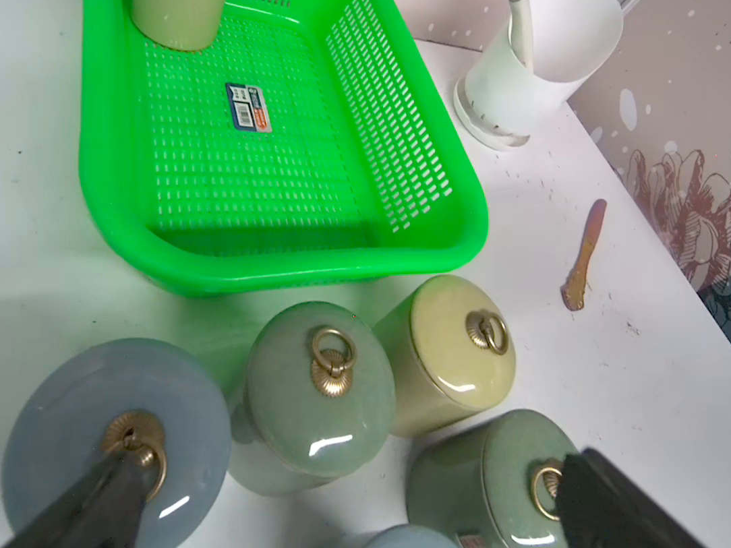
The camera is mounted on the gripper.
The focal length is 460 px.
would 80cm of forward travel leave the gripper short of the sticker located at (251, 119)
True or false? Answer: false
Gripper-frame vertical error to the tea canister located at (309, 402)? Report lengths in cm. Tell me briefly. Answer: Go 8.1cm down.
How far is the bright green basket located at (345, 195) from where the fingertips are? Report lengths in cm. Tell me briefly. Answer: roughly 32.5cm
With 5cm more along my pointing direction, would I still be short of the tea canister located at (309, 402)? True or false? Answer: true
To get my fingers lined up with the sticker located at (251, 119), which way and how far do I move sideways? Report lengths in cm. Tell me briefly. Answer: 9.2cm left.
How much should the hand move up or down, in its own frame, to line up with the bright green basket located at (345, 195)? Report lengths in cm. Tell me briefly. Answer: The gripper should go 8.7cm down.
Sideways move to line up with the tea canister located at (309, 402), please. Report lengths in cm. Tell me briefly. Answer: Roughly 2.0cm left for the tea canister located at (309, 402).
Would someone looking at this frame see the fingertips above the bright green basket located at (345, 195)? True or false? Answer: False.
